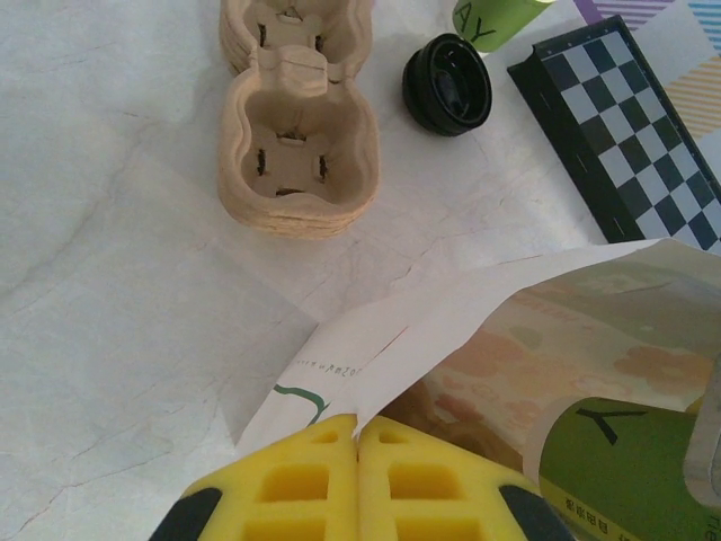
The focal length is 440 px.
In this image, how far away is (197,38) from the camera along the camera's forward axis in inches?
14.53

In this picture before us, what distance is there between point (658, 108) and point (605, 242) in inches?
7.47

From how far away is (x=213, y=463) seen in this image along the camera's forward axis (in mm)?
300

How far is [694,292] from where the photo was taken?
0.154m

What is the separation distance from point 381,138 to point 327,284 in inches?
6.08

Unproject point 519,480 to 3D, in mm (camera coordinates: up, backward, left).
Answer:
(-30, -64, -24)

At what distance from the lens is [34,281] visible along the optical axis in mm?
285

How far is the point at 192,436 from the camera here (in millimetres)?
299

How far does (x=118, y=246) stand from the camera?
30.9cm

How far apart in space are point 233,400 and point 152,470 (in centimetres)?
6.6

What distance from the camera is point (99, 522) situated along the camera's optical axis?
269 mm

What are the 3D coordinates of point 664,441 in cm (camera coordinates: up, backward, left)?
(-6.3, -16.4, -11.6)

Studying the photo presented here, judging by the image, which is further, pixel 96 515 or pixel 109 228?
pixel 109 228

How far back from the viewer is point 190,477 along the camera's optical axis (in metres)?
0.293

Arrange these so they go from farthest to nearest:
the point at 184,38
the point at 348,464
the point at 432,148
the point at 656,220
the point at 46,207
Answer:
the point at 656,220 > the point at 432,148 > the point at 184,38 > the point at 46,207 > the point at 348,464

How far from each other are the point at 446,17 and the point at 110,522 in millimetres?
552

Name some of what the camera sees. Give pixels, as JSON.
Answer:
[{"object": "paper bag", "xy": [451, 321]}]

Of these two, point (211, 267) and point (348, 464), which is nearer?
point (348, 464)
